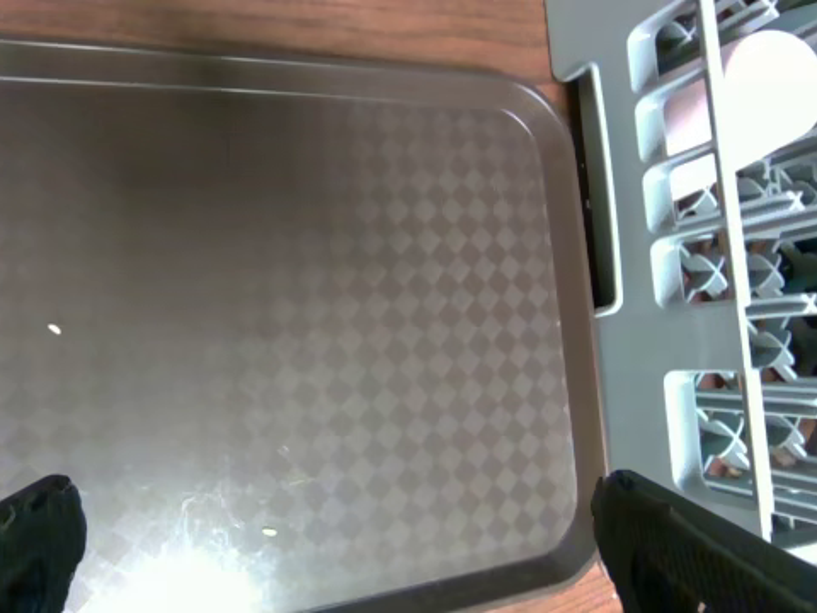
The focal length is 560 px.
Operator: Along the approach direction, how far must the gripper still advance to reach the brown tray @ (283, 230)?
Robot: Approx. 0.209 metres
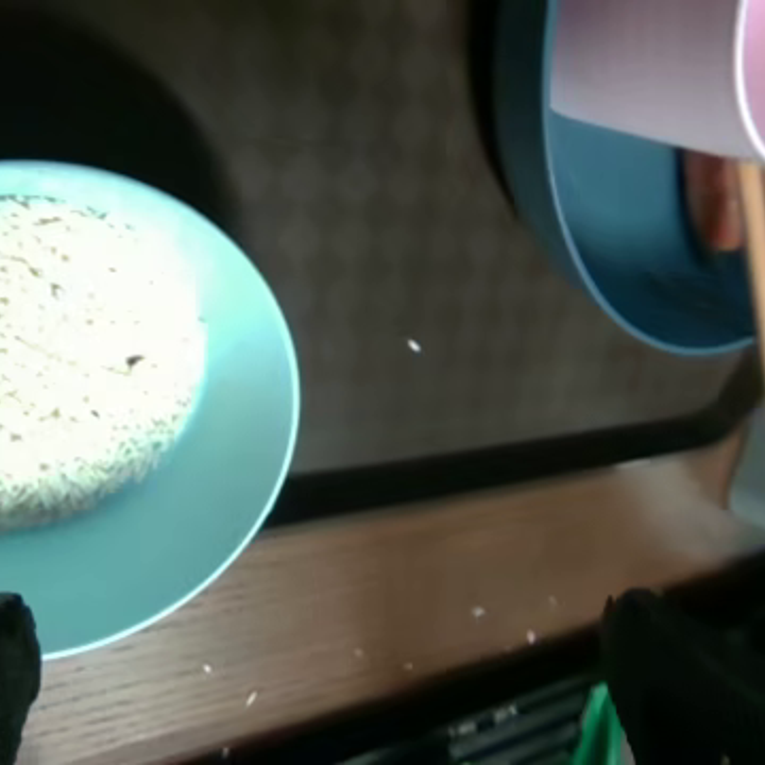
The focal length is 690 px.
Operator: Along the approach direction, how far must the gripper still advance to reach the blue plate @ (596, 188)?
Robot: Approx. 0.190 metres
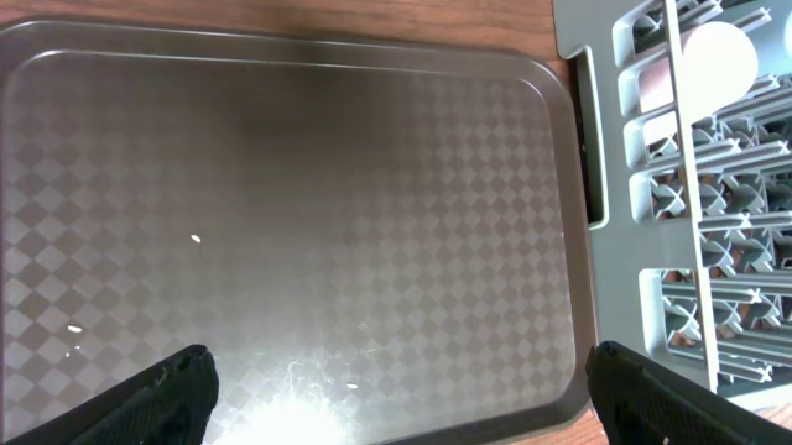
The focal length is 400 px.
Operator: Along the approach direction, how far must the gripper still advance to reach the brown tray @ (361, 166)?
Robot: Approx. 0.210 metres
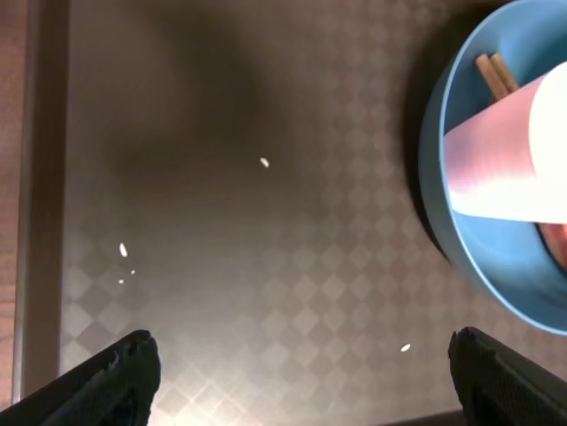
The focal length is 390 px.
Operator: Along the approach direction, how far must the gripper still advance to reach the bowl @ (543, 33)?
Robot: Approx. 0.206 metres
